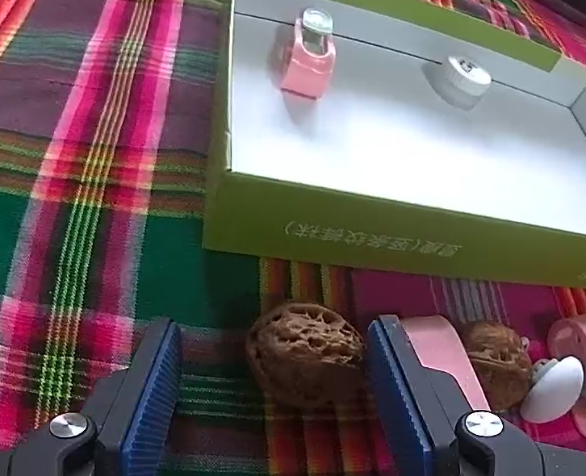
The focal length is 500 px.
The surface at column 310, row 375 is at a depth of 12.4 cm.
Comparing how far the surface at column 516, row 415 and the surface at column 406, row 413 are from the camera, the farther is the surface at column 516, row 415.
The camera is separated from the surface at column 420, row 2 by 23.3 cm.
